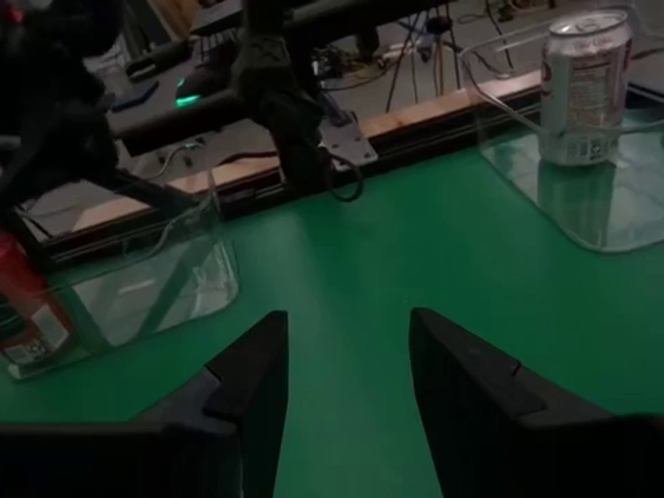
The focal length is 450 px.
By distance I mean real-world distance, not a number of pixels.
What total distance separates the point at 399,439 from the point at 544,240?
210 millimetres

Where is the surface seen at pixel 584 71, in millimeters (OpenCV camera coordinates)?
(205, -145, 381)

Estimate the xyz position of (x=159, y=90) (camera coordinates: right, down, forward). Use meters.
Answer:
(-0.367, -0.337, 0.928)

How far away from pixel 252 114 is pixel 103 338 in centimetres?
27.0

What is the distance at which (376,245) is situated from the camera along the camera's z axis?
428mm

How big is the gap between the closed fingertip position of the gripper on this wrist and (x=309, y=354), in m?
0.238

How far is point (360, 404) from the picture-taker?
29.5 cm

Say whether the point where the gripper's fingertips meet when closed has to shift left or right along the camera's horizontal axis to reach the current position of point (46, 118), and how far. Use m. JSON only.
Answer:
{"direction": "left", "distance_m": 0.223}

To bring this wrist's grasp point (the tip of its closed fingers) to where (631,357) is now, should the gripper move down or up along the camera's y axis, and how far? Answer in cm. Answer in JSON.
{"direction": "down", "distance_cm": 4.6}

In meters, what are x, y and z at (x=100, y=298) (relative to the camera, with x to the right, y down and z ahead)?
(-0.219, 0.046, 0.407)

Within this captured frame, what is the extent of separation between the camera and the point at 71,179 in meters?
0.371

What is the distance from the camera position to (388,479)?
0.253 metres

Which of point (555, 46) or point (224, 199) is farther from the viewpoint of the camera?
point (224, 199)

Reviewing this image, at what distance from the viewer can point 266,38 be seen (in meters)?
0.458

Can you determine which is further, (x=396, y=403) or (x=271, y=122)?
(x=271, y=122)

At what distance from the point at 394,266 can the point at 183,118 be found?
0.556 meters

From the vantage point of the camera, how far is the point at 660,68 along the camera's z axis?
1.704 feet

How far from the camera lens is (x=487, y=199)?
17.48 inches

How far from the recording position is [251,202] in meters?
0.538

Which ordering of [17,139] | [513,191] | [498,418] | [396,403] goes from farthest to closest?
1. [513,191]
2. [17,139]
3. [396,403]
4. [498,418]

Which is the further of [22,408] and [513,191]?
[513,191]

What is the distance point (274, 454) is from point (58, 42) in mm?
384

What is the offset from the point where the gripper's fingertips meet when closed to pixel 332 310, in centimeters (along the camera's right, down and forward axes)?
(-0.2, 3.2, 26.3)

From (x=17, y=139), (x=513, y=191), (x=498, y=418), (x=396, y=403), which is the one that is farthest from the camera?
(x=513, y=191)

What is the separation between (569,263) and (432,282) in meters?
0.101

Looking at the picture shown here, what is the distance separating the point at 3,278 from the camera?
344 millimetres

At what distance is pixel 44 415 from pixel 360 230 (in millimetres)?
324
